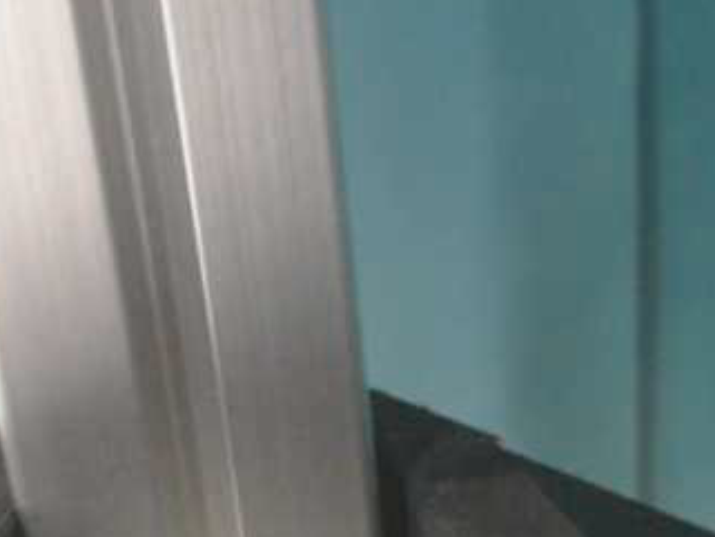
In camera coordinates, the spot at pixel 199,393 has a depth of 120 millimetres.
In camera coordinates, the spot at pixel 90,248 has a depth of 113 millimetres.
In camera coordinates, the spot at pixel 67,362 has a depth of 115 millimetres.
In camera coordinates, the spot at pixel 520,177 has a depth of 398 millimetres.
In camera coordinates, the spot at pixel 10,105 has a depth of 110 millimetres.
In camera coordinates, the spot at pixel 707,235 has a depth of 408 millimetres.
